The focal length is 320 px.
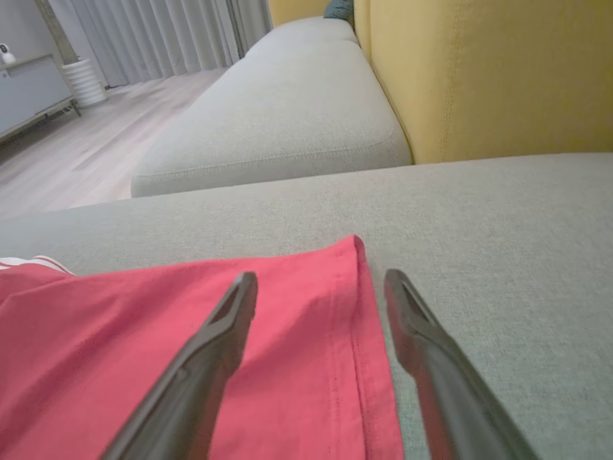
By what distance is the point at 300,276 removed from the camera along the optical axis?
0.230m

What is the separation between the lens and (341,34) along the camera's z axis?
1552mm

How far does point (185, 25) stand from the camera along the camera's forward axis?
328.9 centimetres

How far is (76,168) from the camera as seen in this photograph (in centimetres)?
173.7

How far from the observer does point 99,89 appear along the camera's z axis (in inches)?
119.15

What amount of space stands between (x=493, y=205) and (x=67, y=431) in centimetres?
37.2

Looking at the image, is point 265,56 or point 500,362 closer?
point 500,362

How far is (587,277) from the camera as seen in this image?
0.691ft

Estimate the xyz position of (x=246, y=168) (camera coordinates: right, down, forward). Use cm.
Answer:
(-10.8, -11.0, 58.6)

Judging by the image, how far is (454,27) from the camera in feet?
1.350

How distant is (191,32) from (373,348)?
393.0 centimetres

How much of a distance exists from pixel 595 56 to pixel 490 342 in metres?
0.435

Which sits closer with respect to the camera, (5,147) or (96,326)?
(96,326)

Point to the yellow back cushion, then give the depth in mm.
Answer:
(513, 71), 411 mm

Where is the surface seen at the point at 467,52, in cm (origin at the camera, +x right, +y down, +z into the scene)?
(21.0, -23.2, 41.6)

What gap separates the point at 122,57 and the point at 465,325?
4326mm

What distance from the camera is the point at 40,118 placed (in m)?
2.403

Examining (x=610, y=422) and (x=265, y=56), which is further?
(x=265, y=56)
